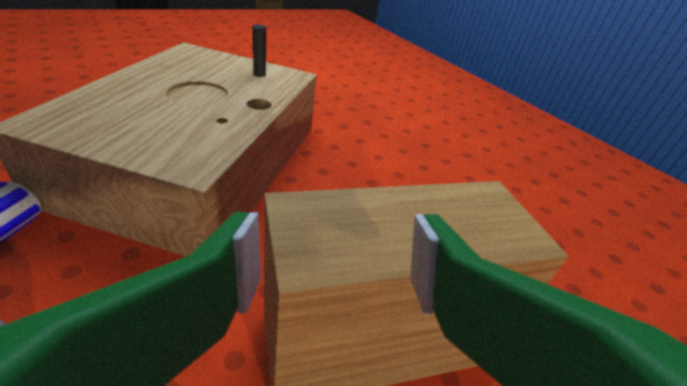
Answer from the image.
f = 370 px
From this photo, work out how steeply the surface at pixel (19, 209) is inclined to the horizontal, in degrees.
67°.

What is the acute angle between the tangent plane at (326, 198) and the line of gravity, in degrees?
90°.

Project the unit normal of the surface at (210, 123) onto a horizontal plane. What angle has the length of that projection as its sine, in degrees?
1°.

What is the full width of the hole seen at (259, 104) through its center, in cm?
1.9 centimeters.

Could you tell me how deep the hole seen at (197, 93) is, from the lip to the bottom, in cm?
0.3 centimeters.

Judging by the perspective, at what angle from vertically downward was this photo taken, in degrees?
52°.

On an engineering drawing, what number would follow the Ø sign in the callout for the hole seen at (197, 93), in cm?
4.4 centimeters.

